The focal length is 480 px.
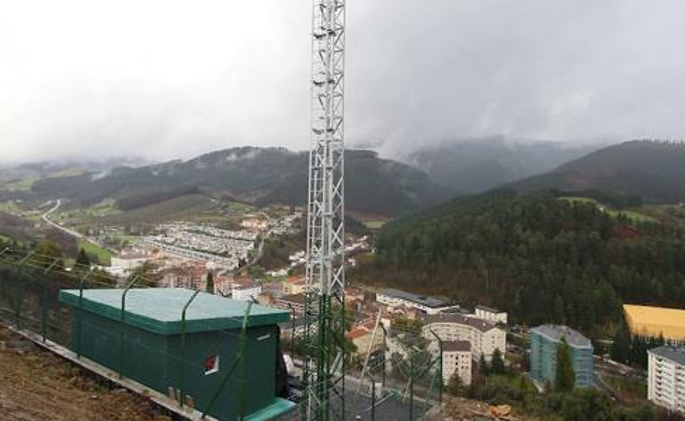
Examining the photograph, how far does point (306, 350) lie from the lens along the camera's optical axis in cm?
945

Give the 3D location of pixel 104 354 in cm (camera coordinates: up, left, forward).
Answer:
(-265, 439, 866)

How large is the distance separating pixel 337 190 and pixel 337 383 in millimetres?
4028

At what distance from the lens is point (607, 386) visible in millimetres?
48928

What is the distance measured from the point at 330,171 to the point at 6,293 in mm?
7656

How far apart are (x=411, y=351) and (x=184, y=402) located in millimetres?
4932

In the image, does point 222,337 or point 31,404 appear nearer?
point 31,404

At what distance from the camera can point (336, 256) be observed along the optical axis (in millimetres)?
10727

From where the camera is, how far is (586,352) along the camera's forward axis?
156 feet

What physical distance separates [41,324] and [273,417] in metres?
5.14

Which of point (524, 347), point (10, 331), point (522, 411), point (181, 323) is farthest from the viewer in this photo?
point (524, 347)

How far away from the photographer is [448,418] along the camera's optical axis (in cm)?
917

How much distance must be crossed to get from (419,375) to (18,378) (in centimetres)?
722

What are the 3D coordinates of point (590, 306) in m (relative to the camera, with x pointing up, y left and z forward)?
(-15.21, -38.89, 77.64)

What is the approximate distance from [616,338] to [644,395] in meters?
13.4

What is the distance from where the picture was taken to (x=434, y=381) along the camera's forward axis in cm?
1028

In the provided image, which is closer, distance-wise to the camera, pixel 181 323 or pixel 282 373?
pixel 181 323

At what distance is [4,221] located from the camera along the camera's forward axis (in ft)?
192

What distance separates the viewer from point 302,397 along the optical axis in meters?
10.1

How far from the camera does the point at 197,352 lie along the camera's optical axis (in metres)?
7.99

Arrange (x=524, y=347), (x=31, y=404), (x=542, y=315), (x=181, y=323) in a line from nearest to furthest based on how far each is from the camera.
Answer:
(x=31, y=404) → (x=181, y=323) → (x=524, y=347) → (x=542, y=315)

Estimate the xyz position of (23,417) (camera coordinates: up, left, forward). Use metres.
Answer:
(-2.38, 3.68, 5.35)

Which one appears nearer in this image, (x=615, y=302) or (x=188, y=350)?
(x=188, y=350)
